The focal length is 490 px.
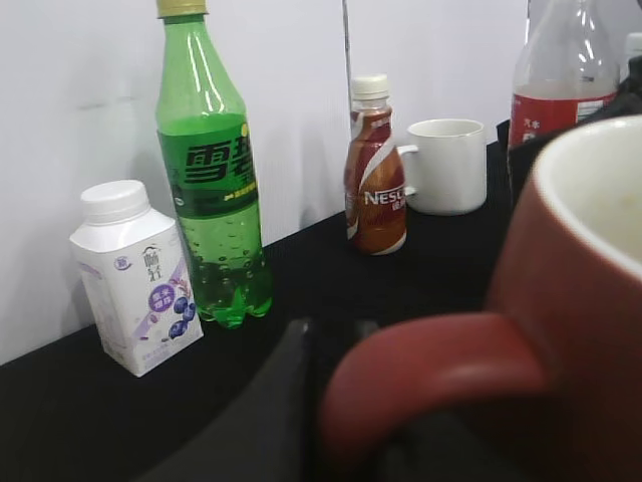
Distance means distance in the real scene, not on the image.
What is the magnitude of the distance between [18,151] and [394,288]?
290 mm

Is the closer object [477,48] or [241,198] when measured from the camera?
[241,198]

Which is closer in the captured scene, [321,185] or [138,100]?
[138,100]

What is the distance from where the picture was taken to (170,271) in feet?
1.082

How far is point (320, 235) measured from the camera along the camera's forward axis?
510 mm

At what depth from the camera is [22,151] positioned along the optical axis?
13.28 inches

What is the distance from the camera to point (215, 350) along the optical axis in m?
0.344

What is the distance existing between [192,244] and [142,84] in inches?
5.28

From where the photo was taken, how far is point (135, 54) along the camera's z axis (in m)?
0.375

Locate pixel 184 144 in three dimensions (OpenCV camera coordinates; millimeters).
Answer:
(-88, -51, 317)

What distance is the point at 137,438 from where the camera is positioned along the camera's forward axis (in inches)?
10.98

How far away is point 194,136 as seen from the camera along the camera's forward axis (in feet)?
1.033

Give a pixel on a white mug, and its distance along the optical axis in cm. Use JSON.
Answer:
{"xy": [446, 166], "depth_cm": 51.7}

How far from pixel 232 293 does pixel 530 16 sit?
27.05 inches

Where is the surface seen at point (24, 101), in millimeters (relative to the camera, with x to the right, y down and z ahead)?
(-198, -82, 332)

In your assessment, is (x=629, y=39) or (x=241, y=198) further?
(x=629, y=39)

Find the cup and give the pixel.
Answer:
(572,301)

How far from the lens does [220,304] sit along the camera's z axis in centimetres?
36.5

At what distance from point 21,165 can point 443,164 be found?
37.7cm
